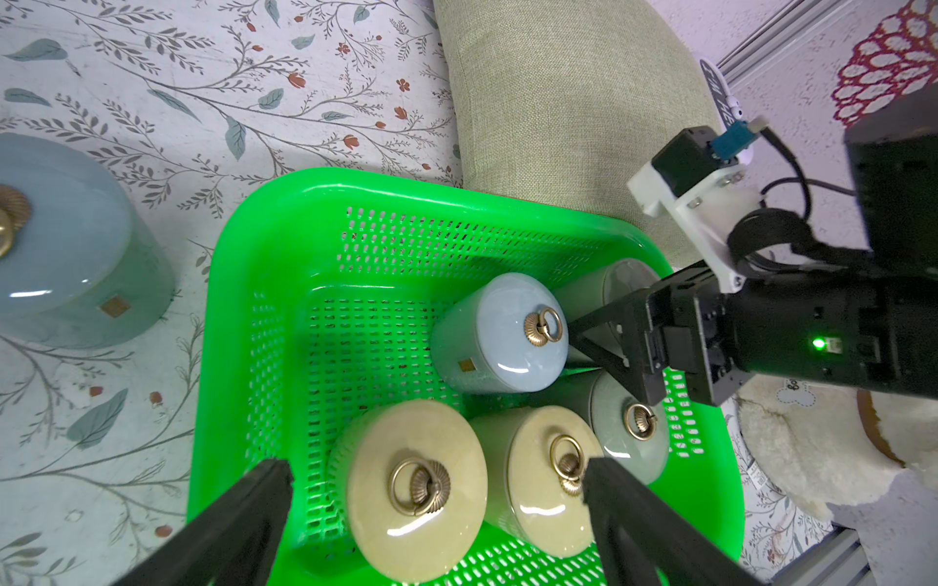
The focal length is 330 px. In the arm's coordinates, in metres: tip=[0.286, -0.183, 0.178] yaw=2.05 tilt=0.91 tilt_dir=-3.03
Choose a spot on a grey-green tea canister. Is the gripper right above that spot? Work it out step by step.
Grey-green tea canister: at (624, 279)
Spot straight below the gripper: (381, 454)
Offset right in the image ~ 0.177 m
Offset up in the image ~ 0.110 m
Image right, in the arm's axes = (cos(yaw), sin(yaw)) = (cos(2.05), sin(2.05)) = (-0.461, 0.887)
Image up, in the arm's axes = (-sin(yaw), cos(yaw)) = (-0.887, -0.461)
Move = offset right * image right + offset up * image up = 0.177 * (-0.461, 0.887) + 0.110 * (-0.887, -0.461) = (-0.179, 0.106) m
New position = tip + move = (0.286, -0.183) + (-0.179, 0.106) = (0.107, -0.077) m
Length of the move = sqrt((-0.179)**2 + 0.106**2) = 0.208 m
Lined up (within 0.02 m)? 0.208 >= 0.02, so no
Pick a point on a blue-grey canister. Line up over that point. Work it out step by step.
Blue-grey canister: at (65, 244)
Spot straight below the gripper: (381, 454)
Offset right in the image ~ -0.141 m
Offset up in the image ~ 0.080 m
Image right, in the arm's axes = (cos(yaw), sin(yaw)) = (cos(2.05), sin(2.05)) = (-0.461, 0.887)
Image up, in the arm's axes = (-sin(yaw), cos(yaw)) = (-0.887, -0.461)
Move = offset right * image right + offset up * image up = -0.141 * (-0.461, 0.887) + 0.080 * (-0.887, -0.461) = (-0.006, -0.162) m
New position = tip + move = (0.286, -0.183) + (-0.006, -0.162) = (0.280, -0.345) m
Length of the move = sqrt((-0.006)**2 + (-0.162)**2) = 0.162 m
Lined up to begin with (within 0.02 m)? 0.162 >= 0.02, so no
